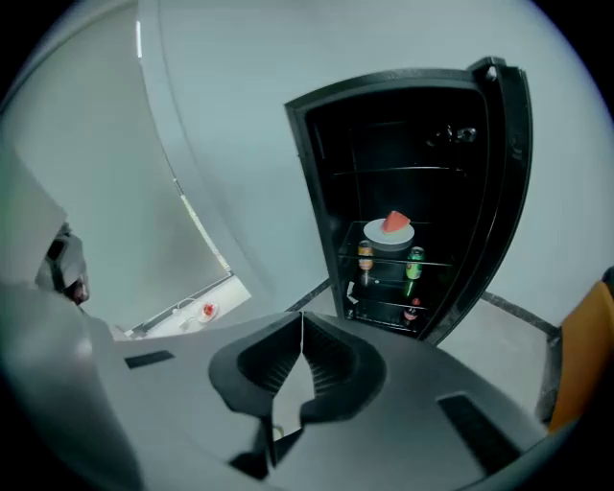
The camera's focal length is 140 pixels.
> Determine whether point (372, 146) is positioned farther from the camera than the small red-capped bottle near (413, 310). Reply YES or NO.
NO
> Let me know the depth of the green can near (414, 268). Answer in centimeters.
46.1 centimeters from the camera.
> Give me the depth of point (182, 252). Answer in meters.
Roughly 0.646 meters.
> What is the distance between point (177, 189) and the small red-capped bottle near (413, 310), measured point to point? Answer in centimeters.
116.8 centimeters
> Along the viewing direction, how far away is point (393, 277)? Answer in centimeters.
About 58.8 centimeters.
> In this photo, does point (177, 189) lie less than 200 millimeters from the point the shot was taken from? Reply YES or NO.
NO
